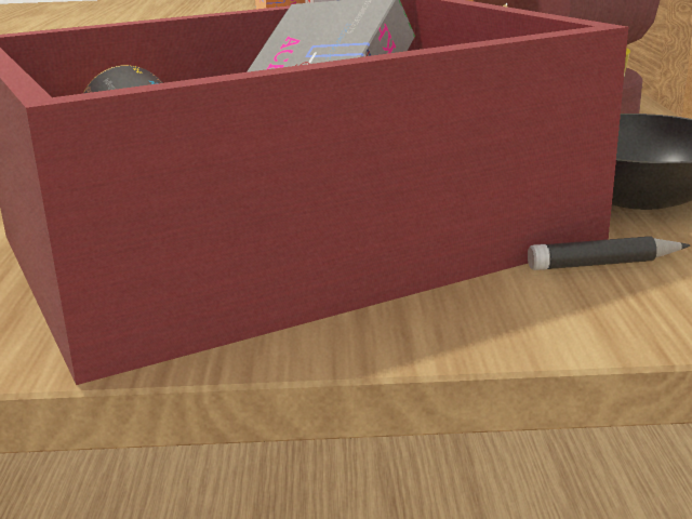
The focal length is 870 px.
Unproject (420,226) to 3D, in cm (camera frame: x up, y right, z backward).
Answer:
(1.6, 3.7, -42.8)

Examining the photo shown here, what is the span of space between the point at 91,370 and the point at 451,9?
335 mm

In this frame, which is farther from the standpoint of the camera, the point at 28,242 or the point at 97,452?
the point at 97,452

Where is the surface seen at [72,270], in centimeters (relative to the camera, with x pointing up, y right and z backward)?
(-0.5, -11.1, -35.2)

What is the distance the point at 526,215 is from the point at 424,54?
0.367 feet

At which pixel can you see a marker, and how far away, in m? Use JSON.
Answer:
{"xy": [599, 252], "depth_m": 0.458}

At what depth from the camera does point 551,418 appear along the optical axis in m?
0.38

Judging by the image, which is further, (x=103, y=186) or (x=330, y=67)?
(x=330, y=67)

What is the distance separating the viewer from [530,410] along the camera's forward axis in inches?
14.74

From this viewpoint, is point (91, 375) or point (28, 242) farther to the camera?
point (28, 242)

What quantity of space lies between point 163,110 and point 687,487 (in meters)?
1.64

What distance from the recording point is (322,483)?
5.766 ft

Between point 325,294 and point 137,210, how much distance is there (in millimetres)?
103

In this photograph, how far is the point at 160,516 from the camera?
66.23 inches

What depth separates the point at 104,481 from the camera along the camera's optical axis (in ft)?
5.86

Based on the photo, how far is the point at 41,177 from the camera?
1.095 ft

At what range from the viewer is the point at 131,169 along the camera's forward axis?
349mm

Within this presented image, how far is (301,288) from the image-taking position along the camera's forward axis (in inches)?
16.05
